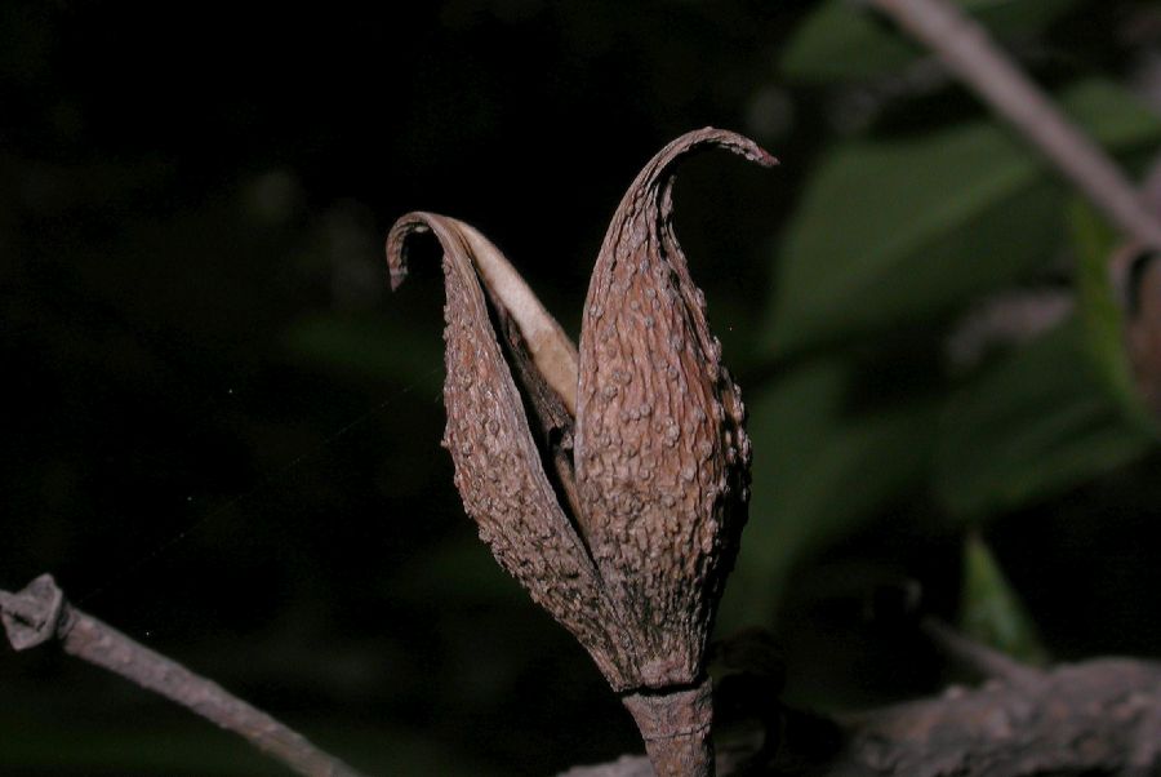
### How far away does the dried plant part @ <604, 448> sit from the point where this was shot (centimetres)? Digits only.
7

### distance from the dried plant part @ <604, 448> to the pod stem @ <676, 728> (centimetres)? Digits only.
1

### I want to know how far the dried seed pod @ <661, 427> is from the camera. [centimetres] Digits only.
7

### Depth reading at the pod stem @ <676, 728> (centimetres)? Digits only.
7

